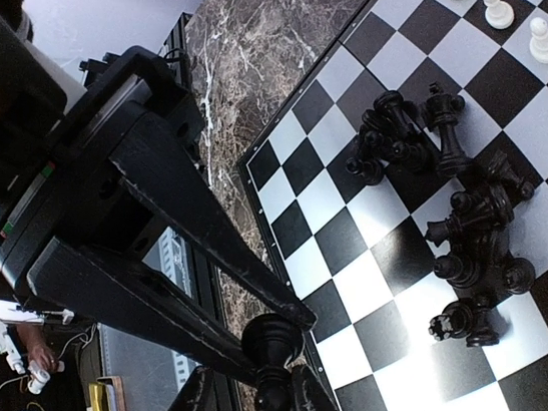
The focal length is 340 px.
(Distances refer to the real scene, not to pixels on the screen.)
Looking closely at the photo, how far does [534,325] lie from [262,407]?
0.12 m

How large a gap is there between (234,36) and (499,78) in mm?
322

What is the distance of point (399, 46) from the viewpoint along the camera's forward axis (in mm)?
185

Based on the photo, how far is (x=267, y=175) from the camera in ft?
0.87

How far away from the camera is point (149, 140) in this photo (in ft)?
0.30

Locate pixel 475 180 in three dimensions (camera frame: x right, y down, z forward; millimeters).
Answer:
(96, -12, 145)

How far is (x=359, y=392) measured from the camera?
174mm

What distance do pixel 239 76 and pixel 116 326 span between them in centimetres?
32.1

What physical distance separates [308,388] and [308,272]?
14.5cm

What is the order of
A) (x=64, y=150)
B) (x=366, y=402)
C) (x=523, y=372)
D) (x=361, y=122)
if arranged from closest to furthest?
(x=64, y=150)
(x=523, y=372)
(x=366, y=402)
(x=361, y=122)

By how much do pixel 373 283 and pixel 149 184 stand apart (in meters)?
0.14

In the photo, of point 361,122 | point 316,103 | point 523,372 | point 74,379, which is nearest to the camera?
point 523,372

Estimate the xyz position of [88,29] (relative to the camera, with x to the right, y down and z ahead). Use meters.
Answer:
(-0.345, -0.335, 0.525)

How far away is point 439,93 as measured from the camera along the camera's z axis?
14.6 centimetres

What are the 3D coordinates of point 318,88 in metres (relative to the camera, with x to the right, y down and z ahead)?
(0.032, -0.084, 0.237)

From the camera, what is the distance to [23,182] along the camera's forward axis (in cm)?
8.5

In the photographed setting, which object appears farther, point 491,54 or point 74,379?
point 74,379

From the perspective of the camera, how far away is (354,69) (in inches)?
8.35

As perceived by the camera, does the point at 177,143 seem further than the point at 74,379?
No

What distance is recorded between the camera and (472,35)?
14.8 centimetres

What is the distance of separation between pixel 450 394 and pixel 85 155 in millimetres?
182

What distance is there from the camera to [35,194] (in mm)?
85

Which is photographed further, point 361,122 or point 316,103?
point 316,103
